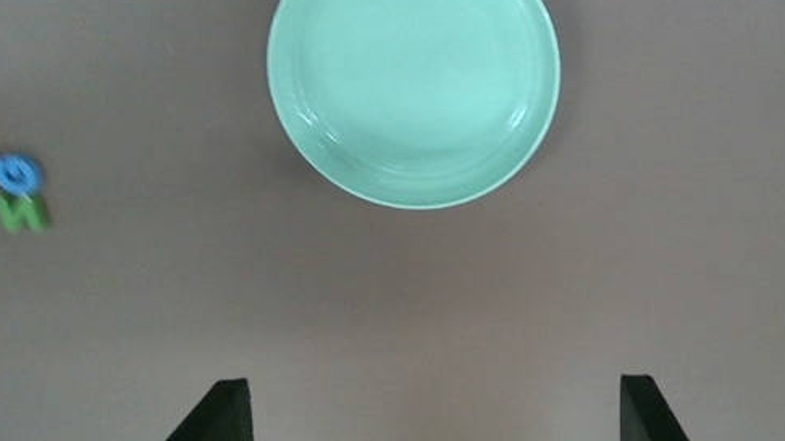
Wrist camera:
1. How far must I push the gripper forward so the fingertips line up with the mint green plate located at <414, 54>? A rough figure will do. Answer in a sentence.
Only counting the approach direction, the mint green plate located at <414, 54> is forward of the fingertip plane by 29 cm.
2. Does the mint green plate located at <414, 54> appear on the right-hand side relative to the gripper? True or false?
false
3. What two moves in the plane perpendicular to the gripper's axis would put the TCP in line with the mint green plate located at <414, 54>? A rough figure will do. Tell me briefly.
Move 3 cm to the left and 10 cm up.
